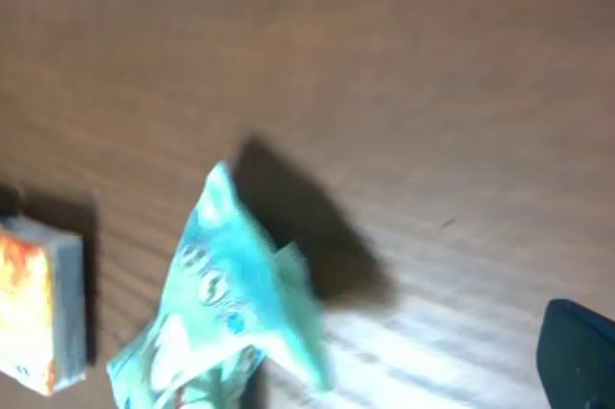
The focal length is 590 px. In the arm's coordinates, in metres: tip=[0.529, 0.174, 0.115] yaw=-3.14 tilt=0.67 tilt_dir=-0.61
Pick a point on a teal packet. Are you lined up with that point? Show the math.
Teal packet: pixel (237, 318)
Going straight down, the gripper lands at: (419, 238)
Gap right in the image ≈ -0.047 m
Gap up in the image ≈ -0.025 m
Image right, in the arm's axes = (cos(yaw), sin(yaw)) = (cos(-3.14), sin(-3.14)) = (-1.000, -0.002)
Image up, in the arm's axes = (-sin(yaw), cos(yaw)) = (0.002, -1.000)
Move = gap right * image right + gap up * image up = -0.047 * (-1.000, -0.002) + (-0.025) * (0.002, -1.000) = (0.047, 0.025) m
Target = tip + move = (0.529, 0.174) + (0.047, 0.025) = (0.576, 0.199) m
Distance to move = sqrt(0.047^2 + 0.025^2) = 0.053 m
Lined up (within 0.02 m)? 0.053 >= 0.02, so no
